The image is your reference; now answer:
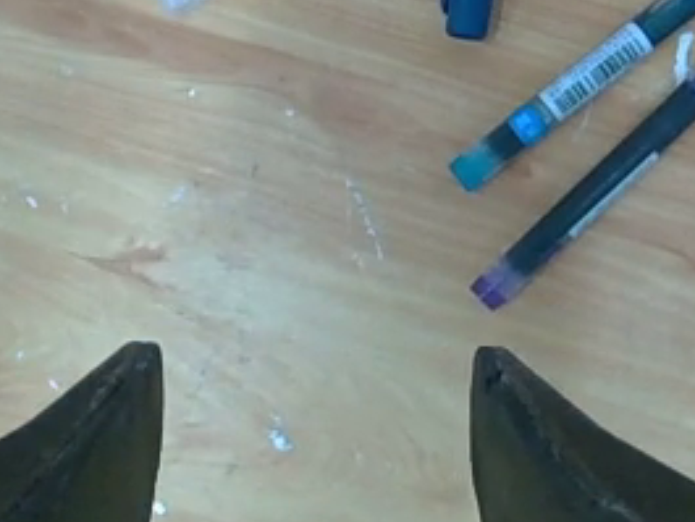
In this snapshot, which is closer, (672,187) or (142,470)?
(142,470)

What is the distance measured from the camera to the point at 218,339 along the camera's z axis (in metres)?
0.291

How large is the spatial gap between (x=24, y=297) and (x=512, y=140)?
15.0cm

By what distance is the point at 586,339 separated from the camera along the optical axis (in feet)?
0.891

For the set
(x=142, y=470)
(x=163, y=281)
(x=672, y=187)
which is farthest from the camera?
(x=163, y=281)

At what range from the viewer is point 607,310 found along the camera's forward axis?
27.0cm

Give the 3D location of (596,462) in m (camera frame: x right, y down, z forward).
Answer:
(0.024, 0.020, 0.101)

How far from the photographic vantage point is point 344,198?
0.282 metres

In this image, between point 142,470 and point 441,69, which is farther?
point 441,69

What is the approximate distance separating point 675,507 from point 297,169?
20.5 centimetres

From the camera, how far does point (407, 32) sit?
0.910ft

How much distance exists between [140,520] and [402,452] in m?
0.155

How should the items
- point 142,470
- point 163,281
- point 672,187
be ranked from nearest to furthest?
1. point 142,470
2. point 672,187
3. point 163,281

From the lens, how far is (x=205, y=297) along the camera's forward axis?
29.1 centimetres

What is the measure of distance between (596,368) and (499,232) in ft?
0.144

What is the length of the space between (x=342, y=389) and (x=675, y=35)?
12.9 centimetres

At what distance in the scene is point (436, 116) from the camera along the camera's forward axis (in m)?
0.277

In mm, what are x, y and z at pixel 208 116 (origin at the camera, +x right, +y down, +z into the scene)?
(-40, -41, 289)

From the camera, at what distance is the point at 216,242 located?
290mm

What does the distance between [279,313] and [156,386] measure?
142 mm

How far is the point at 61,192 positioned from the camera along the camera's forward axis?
29.9 cm

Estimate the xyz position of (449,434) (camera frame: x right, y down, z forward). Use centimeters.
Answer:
(2.8, 4.7, 27.9)

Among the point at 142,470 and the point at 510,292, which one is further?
the point at 510,292
